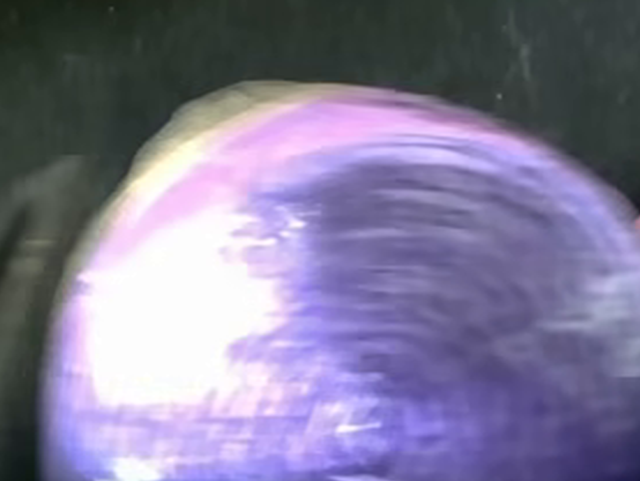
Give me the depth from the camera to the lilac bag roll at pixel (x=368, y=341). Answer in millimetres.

It's roughly 68 mm from the lens.

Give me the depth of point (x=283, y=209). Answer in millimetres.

It's roughly 67 mm from the lens.

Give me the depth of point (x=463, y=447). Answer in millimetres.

It's roughly 71 mm from the lens.

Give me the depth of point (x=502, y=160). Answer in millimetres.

It's roughly 68 mm from the lens.

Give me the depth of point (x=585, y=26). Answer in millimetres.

It's roughly 181 mm from the lens.

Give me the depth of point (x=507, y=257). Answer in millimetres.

It's roughly 69 mm from the lens.

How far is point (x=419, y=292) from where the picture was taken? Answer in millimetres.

68 mm from the camera.

